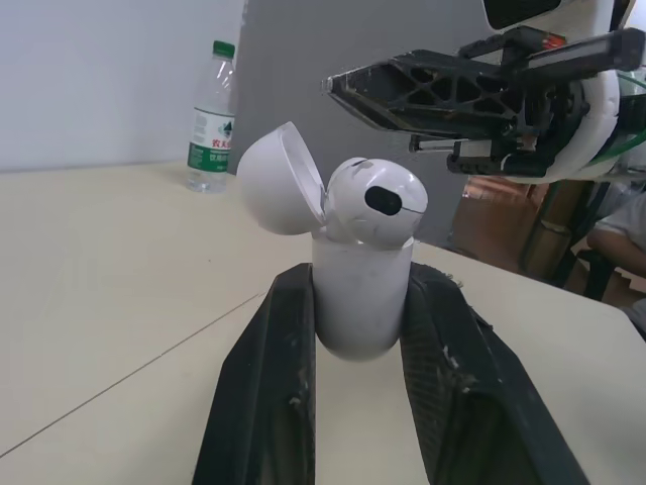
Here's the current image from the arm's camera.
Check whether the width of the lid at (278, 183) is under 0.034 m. yes
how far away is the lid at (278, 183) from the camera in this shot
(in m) 0.074 m
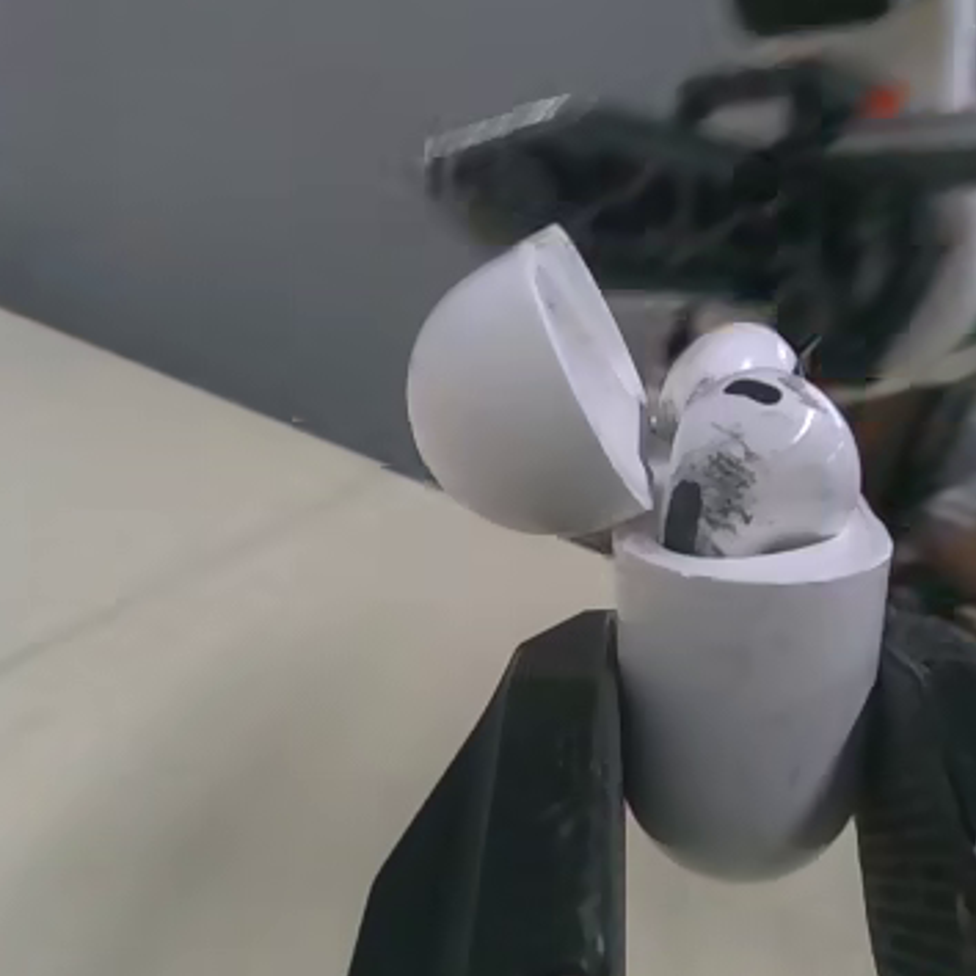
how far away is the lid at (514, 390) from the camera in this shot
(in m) 0.075 m
